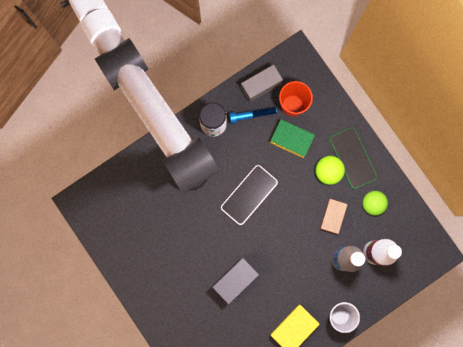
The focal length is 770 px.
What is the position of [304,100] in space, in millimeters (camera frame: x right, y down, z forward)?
(185, -185, 1936)

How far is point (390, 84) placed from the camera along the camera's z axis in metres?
2.60

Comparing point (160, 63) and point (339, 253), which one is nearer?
point (339, 253)

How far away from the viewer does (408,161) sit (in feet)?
9.45

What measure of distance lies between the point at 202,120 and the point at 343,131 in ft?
1.22

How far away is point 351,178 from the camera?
1943 mm

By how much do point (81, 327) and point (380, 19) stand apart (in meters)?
1.52

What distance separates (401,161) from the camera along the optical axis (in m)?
2.88

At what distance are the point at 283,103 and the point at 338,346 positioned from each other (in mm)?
628

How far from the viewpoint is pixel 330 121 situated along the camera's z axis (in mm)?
1967

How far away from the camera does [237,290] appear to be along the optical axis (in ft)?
6.12

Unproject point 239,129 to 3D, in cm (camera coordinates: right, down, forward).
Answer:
(1.9, -11.4, 196.4)

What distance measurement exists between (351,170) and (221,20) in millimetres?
1200

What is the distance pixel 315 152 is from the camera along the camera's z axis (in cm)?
195.8

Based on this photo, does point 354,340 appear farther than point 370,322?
Yes

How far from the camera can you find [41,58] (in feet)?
9.16

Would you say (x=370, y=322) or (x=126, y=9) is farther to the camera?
(x=126, y=9)
